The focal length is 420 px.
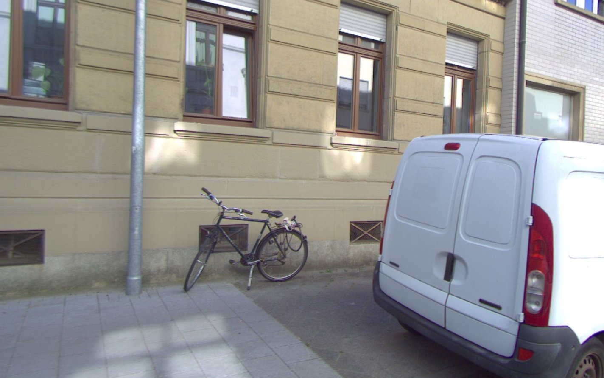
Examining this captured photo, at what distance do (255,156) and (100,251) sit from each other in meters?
2.17

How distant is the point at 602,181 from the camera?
261cm

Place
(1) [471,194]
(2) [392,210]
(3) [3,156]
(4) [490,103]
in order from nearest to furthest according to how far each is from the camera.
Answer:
1. (1) [471,194]
2. (2) [392,210]
3. (3) [3,156]
4. (4) [490,103]

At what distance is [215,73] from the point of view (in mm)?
5703

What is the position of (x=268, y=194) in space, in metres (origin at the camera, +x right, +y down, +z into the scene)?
(-0.46, 0.07, 5.75)

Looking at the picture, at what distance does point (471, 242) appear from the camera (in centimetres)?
267

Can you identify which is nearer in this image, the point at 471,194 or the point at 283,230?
the point at 471,194

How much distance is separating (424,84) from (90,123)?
505 centimetres

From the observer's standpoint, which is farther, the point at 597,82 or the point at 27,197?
the point at 597,82

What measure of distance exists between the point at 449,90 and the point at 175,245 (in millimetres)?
5638

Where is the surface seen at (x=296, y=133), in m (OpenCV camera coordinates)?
(-0.07, -0.76, 5.98)

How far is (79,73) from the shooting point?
4721 mm

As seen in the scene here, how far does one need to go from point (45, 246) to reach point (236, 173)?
2232 mm

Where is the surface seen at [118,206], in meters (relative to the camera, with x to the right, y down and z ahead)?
(-2.09, 0.19, 4.88)

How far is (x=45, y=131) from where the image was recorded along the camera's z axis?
4.60 m

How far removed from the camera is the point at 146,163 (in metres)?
5.06

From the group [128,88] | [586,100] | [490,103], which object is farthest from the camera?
[586,100]

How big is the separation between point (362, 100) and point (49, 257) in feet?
29.6

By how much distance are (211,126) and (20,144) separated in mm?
1991

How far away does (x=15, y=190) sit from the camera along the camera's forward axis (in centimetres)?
447

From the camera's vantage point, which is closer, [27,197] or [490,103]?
[27,197]

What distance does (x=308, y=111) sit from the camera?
6038mm

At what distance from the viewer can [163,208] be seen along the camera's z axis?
5109 millimetres
